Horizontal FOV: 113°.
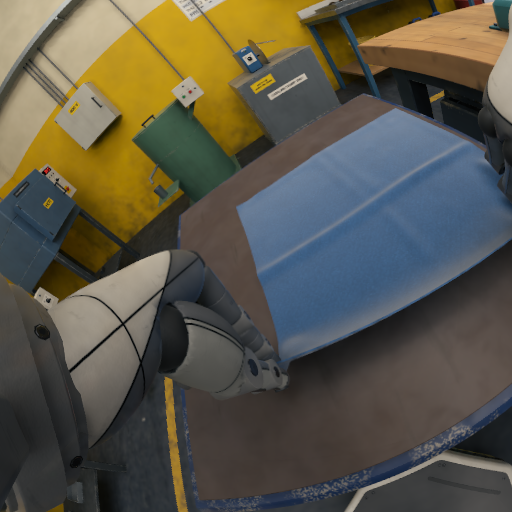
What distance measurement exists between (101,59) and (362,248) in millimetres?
2802

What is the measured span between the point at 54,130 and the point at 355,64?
3.199 meters

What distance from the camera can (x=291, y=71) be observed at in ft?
5.175

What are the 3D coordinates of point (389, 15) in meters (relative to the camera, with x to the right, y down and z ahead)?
(1.495, -2.693, 1.735)

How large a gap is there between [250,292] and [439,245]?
19.4 cm

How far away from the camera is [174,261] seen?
0.358 feet

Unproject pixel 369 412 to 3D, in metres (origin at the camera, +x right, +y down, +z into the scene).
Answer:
(0.080, 0.110, 0.148)

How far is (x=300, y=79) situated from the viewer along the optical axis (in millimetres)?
1628

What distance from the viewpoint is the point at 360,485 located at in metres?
0.121

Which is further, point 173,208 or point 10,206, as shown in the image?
point 173,208

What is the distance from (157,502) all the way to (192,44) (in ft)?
11.196

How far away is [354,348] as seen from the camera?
0.602 ft

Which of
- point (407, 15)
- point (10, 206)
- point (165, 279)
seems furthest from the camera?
point (407, 15)

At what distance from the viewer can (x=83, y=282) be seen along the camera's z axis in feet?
8.292

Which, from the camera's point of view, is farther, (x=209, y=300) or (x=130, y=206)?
(x=130, y=206)

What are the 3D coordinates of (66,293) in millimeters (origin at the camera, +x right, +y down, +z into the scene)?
(-2010, 398, 2232)

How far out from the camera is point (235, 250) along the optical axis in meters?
0.336

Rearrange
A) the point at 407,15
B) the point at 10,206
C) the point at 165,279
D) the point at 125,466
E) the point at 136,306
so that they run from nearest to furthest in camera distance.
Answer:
the point at 136,306
the point at 165,279
the point at 125,466
the point at 10,206
the point at 407,15

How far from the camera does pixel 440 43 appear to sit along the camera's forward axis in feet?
0.749

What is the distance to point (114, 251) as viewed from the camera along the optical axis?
3.140m

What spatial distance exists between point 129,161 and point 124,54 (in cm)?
115.1

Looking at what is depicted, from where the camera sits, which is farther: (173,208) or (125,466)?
(173,208)

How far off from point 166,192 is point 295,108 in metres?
1.230
